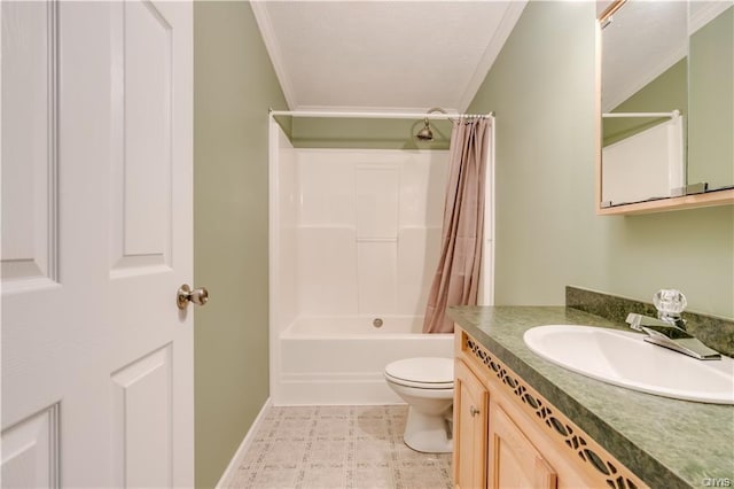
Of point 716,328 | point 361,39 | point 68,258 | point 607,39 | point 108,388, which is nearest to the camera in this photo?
point 68,258

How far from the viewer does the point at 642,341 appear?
832 millimetres

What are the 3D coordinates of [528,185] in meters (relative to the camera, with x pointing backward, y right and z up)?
(-1.77, 0.88, 0.32)

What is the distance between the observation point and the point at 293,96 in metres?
2.83

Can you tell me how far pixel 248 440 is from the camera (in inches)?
69.1

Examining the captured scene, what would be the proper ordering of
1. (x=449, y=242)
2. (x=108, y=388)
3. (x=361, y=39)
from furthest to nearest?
(x=449, y=242), (x=361, y=39), (x=108, y=388)

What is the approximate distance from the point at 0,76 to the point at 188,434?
862 millimetres

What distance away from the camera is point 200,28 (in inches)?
47.4

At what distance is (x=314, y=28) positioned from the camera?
197cm

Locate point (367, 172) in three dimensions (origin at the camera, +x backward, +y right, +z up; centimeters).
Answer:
(-316, 1, 70)

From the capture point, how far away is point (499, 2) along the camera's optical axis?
69.8 inches

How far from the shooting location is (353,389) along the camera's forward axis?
7.39 ft

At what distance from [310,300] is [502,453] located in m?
2.43

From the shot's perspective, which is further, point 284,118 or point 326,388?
point 284,118

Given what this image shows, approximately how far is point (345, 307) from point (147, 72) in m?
2.63

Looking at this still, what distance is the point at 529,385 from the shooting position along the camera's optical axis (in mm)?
685

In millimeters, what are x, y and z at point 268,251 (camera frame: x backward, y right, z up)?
(-2256, -679, -52)

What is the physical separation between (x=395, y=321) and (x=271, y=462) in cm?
170

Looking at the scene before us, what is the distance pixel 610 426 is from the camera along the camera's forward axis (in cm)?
46

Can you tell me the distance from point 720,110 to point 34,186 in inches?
53.3

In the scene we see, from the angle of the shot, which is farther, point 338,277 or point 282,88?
point 338,277

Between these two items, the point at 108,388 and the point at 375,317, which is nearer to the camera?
the point at 108,388

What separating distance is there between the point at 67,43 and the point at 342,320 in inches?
111
